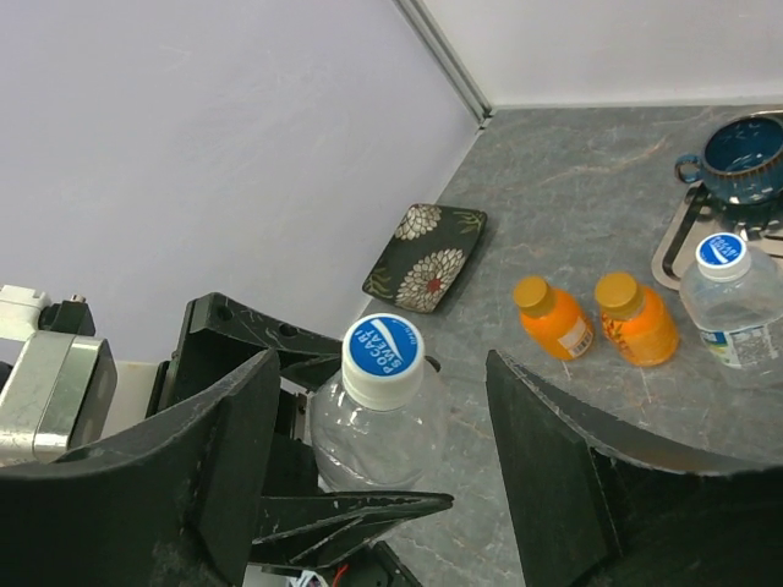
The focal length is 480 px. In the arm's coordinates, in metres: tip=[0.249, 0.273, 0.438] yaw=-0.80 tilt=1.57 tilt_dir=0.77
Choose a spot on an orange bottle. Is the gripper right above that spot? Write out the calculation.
Orange bottle: pixel (553, 318)
Going straight down, the gripper lands at: (685, 570)
Gap right in the picture ≈ -0.025 m
Gap up in the picture ≈ 0.228 m
Picture right, in the arm's axes = (cos(yaw), sin(yaw)) = (cos(-0.80), sin(-0.80)) = (0.697, -0.717)
Picture up, in the arm's axes = (-sin(yaw), cos(yaw)) = (0.717, 0.697)
Move = gap right * picture right + gap up * picture up = -0.025 * (0.697, -0.717) + 0.228 * (0.717, 0.697) = (0.146, 0.177) m
Goal = tip + move = (0.249, 0.273) + (0.146, 0.177) = (0.395, 0.450) m
Length of the move = sqrt(0.146^2 + 0.177^2) = 0.229 m
Lined up (within 0.02 m)? 0.229 >= 0.02, so no
